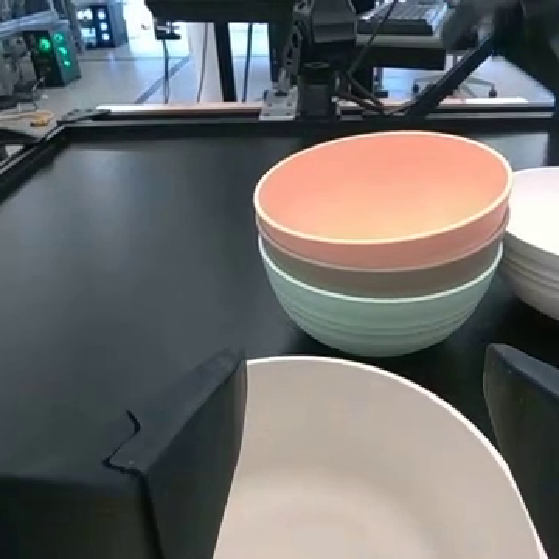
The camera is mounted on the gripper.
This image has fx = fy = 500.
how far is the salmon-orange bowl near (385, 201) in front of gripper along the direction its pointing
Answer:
26.5 centimetres.
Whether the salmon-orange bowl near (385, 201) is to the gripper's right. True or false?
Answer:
True.
